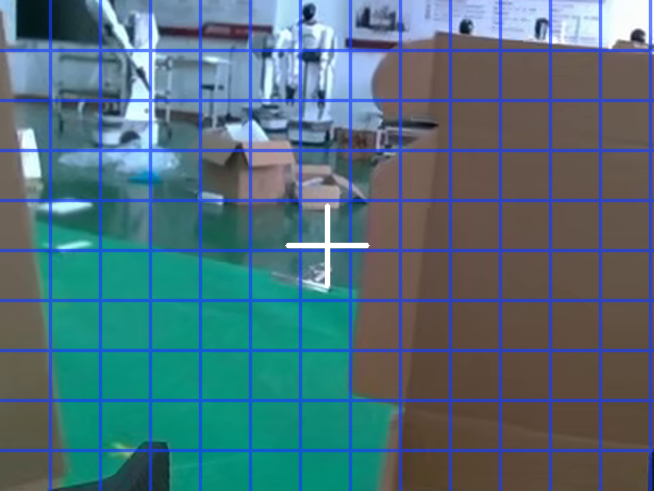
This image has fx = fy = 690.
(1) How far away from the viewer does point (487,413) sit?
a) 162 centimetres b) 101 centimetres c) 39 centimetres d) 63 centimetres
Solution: c)
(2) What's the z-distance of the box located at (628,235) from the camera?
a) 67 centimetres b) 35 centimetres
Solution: b)
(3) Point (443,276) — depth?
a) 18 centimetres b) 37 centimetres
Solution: b)
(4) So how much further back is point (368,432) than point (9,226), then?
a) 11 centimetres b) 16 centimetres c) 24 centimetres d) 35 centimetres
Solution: b)
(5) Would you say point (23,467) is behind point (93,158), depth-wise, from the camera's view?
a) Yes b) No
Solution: b)
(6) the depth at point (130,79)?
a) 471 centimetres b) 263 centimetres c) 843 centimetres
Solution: a)
